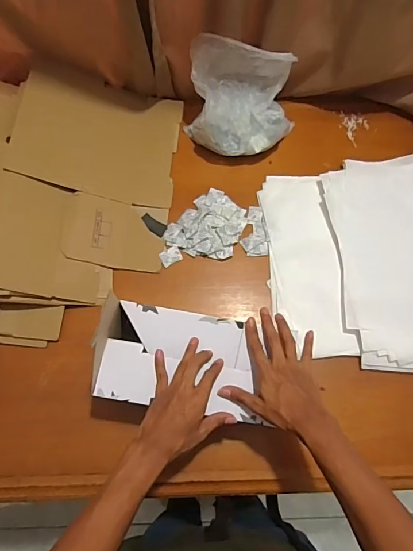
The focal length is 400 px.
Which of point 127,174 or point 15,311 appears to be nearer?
point 15,311

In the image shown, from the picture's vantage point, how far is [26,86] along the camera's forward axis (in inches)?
30.66

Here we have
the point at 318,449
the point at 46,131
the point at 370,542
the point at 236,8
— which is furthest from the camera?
the point at 46,131

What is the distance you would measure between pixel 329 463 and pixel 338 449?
21 mm

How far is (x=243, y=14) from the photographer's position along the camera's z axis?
701mm

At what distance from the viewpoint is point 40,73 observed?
2.621ft

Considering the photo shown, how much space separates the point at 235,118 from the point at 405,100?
381 mm

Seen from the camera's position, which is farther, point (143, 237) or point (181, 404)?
point (143, 237)

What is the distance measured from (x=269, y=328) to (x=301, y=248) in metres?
0.232

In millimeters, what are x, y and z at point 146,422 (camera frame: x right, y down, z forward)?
(-78, 192, 521)

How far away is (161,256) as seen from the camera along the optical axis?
0.770m

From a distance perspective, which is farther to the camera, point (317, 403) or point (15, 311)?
point (15, 311)

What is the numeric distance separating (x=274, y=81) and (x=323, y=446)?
673 millimetres

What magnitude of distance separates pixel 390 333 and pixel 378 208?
244 millimetres

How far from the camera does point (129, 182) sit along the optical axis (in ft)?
2.656

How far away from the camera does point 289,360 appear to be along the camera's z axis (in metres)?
0.582

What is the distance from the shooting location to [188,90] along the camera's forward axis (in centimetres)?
87.6

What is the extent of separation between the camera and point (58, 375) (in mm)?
705

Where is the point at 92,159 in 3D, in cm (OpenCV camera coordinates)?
(-22.5, -22.9, 79.7)

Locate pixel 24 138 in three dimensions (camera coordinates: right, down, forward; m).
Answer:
(-0.341, -0.257, 0.757)

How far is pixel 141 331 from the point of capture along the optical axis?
610mm

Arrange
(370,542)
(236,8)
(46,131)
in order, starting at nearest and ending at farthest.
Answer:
(370,542)
(236,8)
(46,131)

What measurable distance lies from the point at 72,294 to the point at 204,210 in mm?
298
